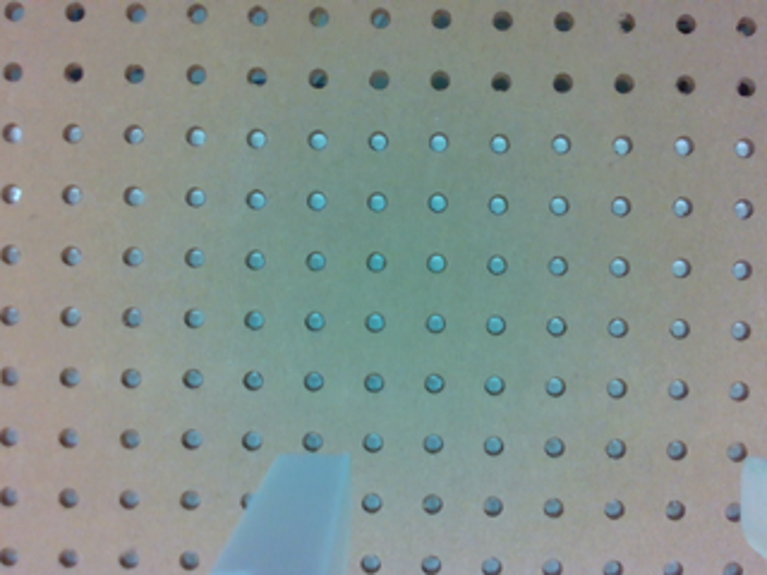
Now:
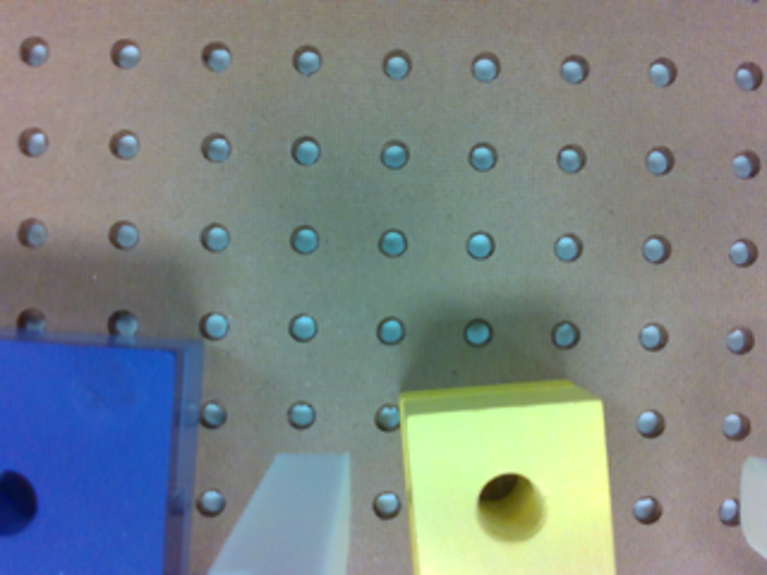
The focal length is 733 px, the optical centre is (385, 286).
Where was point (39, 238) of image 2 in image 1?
out of view
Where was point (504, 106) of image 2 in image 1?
out of view
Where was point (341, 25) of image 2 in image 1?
[454, 541]
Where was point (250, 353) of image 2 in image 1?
out of view
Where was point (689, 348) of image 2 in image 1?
out of view
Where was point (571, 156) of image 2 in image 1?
out of view
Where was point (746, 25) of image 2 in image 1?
[732, 537]
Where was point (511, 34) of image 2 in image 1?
[570, 546]
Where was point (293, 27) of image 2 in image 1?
[422, 543]
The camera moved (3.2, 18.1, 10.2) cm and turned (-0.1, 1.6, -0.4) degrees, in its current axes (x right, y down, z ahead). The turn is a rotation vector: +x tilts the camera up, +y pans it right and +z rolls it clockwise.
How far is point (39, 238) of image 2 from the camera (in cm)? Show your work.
Match in image 1: out of view, so can't triangulate
Depth by eye ≈ 20.9 cm
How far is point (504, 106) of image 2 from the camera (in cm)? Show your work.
Match in image 1: out of view, so can't triangulate
Depth by eye ≈ 21.1 cm
